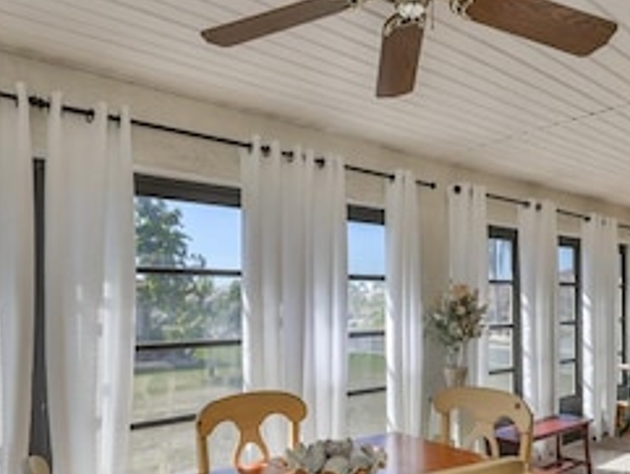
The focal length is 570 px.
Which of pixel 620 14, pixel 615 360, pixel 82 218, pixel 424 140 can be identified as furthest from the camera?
pixel 615 360

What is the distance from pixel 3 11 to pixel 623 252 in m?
5.95

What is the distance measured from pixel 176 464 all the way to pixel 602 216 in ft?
15.2

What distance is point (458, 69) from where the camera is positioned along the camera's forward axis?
2.60 metres

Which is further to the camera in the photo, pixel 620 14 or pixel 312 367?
pixel 312 367

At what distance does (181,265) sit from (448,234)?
2.02m

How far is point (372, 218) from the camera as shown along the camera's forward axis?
3835 mm

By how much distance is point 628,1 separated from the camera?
1988 millimetres

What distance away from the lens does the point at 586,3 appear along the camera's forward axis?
6.52ft

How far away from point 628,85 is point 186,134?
2.13 m

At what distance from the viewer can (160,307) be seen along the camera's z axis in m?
2.88

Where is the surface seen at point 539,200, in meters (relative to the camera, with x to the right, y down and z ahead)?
(1.98, -0.29, 4.94)

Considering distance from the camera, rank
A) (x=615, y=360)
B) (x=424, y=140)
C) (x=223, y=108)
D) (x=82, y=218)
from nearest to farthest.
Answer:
1. (x=82, y=218)
2. (x=223, y=108)
3. (x=424, y=140)
4. (x=615, y=360)

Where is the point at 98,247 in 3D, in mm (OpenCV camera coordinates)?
(-918, 64, 2522)

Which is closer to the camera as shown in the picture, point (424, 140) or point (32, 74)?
point (32, 74)

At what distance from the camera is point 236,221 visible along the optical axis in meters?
3.17

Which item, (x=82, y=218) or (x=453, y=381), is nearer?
(x=82, y=218)

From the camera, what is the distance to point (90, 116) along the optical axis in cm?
261

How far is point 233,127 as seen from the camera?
10.1 feet

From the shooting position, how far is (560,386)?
5.31 metres

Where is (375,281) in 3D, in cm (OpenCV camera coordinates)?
(42, 32, 383)

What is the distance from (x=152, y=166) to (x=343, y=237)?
1095 mm

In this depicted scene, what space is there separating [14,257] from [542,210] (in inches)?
154
